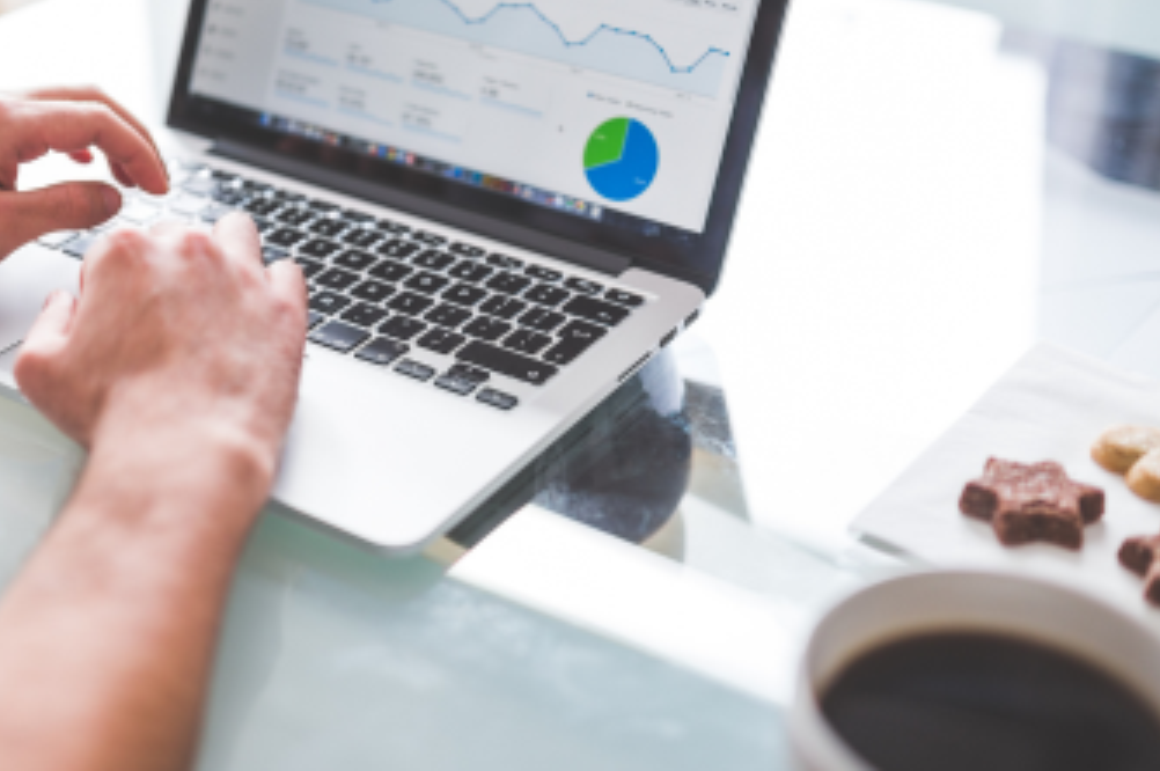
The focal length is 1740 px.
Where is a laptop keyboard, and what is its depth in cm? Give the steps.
Location: (401, 286)
Edges: (46, 237), (588, 349)
Size in the image = sqrt((588 - 46)^2 + (349 - 237)^2) = 553 px
True size: about 23.3 cm
Distance from the camera = focal length * true size / size in the image = 1740 * 23.3 / 553 = 73.3 cm
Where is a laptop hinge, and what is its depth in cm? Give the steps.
Location: (428, 210)
Edges: (213, 144), (626, 269)
Size in the image = sqrt((626 - 213)^2 + (269 - 144)^2) = 432 px
True size: about 18.9 cm
Distance from the camera = focal length * true size / size in the image = 1740 * 18.9 / 432 = 76.1 cm
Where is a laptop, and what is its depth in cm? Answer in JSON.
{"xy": [453, 95], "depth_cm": 81.4}
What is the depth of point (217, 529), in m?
0.552
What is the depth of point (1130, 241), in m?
0.830
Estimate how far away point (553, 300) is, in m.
0.733
